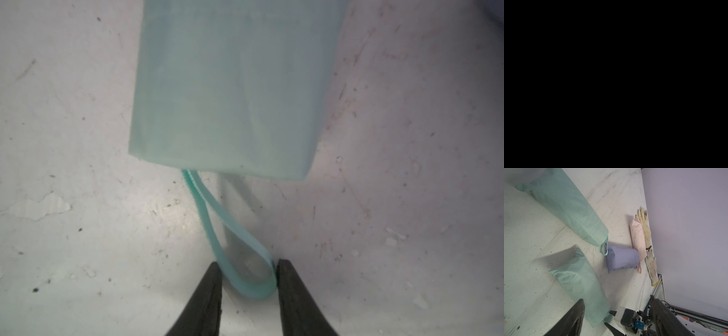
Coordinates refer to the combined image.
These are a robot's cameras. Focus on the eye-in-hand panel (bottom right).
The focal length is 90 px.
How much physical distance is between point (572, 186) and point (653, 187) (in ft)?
1.85

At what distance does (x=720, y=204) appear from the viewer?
1.401ft

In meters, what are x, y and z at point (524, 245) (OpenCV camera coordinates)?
(-0.159, -0.011, 0.172)

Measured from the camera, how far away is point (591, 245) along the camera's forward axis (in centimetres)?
27.3

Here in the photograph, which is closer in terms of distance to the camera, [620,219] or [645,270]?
[620,219]

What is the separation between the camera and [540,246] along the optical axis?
0.619ft

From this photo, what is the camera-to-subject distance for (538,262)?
0.18 m

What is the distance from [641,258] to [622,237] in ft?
0.44

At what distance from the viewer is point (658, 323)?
8.4 centimetres

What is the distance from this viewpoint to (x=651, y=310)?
0.51m

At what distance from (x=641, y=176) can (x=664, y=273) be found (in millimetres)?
655

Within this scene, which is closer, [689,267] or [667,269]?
[689,267]

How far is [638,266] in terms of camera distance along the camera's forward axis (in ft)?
1.51

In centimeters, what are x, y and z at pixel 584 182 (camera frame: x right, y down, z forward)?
(-8.5, -18.0, 26.2)

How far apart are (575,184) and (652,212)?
20.71 inches

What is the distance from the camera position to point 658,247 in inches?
26.75

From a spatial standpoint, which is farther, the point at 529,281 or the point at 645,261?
the point at 645,261

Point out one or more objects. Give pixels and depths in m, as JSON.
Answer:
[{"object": "sleeve", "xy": [578, 281], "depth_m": 0.203}]
